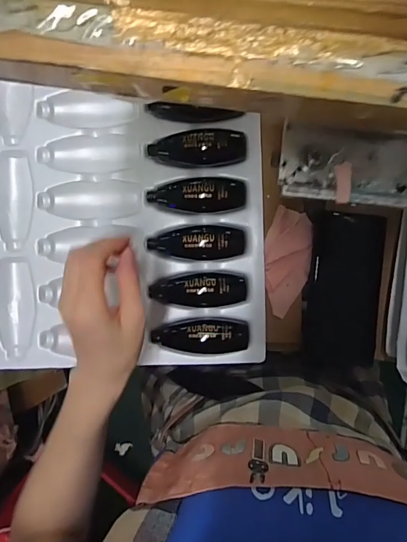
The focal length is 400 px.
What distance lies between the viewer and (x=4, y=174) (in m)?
0.445

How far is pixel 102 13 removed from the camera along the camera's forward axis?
6.00 inches

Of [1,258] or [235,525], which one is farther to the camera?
[1,258]

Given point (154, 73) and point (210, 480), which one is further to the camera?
point (210, 480)

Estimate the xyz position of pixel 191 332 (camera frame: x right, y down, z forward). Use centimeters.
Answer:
(-1.2, 6.4, 42.1)

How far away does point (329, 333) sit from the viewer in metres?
0.592

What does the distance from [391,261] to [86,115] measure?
36.8cm

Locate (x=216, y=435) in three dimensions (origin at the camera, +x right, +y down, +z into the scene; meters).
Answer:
(0.010, 0.131, 0.321)

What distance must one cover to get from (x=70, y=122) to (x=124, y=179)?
9.0cm

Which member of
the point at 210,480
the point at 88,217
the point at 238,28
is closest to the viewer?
the point at 238,28

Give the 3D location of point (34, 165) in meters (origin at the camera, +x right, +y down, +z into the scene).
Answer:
(-0.185, -0.116, 0.442)

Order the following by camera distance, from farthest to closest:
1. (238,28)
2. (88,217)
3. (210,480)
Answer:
(88,217) → (210,480) → (238,28)

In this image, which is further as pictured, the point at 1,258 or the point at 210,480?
the point at 1,258

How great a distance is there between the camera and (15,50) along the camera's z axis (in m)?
0.148

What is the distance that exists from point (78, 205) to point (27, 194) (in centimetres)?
5.8

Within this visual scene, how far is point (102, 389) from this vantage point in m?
0.337

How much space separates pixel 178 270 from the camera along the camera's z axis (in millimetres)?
439

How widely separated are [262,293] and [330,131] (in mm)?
224

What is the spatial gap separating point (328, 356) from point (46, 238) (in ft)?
1.341

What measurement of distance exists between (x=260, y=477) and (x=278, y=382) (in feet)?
0.723

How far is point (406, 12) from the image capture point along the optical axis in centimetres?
16.4

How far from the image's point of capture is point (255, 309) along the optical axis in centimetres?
43.6

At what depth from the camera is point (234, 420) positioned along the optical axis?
0.348 meters
